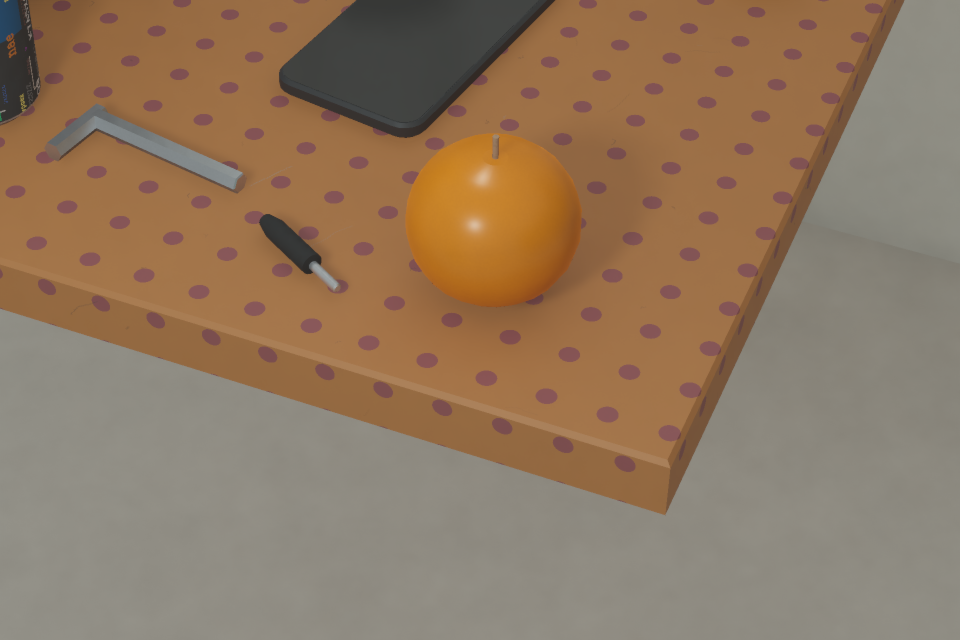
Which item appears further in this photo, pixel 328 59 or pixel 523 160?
pixel 328 59

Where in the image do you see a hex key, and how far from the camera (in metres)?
(144, 144), 0.938 metres

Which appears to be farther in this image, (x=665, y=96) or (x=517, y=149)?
(x=665, y=96)

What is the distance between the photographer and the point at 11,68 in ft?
3.071

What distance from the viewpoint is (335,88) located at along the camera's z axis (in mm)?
965

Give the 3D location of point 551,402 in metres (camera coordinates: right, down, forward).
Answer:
(0.027, 0.031, 0.839)

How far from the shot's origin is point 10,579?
162.5 centimetres

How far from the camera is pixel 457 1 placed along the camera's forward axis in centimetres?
101.3

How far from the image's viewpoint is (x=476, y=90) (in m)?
0.979

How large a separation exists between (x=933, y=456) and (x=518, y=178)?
3.177 feet

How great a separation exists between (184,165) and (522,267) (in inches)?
6.83

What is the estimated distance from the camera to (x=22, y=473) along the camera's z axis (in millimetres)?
1701

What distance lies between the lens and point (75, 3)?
40.22 inches

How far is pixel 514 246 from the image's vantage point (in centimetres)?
83.5

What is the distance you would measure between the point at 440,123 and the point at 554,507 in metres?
0.762

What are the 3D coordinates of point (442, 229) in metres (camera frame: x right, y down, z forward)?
(-0.014, -0.034, 0.838)

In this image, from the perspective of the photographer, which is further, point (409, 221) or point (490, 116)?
point (490, 116)

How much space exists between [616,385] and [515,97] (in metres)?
0.183
